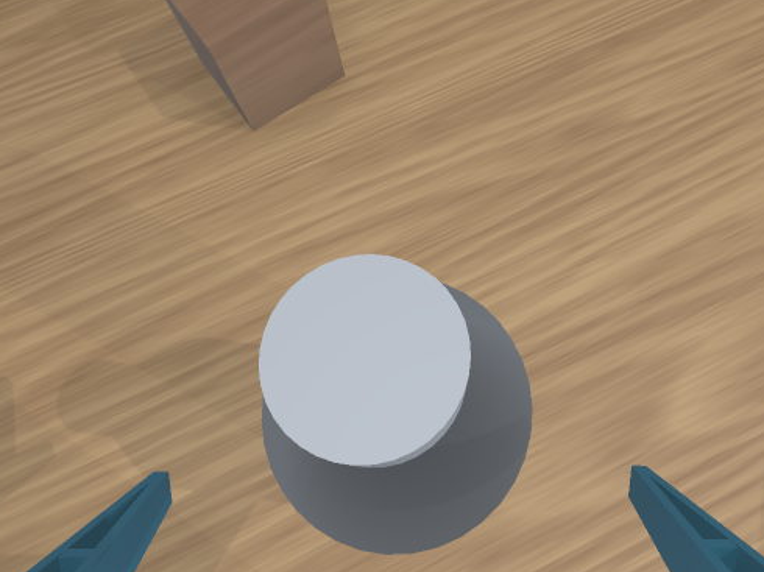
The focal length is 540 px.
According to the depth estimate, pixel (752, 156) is 27.3 cm from the camera.
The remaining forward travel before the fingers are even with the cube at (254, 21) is 17.6 cm.
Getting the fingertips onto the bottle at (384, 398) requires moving 0.2 cm to the left, 3.0 cm up and 2.3 cm back.
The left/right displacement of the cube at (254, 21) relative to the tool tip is 6.6 cm to the left.
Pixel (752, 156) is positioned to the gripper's right.
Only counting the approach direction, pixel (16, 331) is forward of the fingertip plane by 16.0 cm.
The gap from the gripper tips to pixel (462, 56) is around 26.2 cm.
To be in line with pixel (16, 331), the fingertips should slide 18.6 cm to the left.
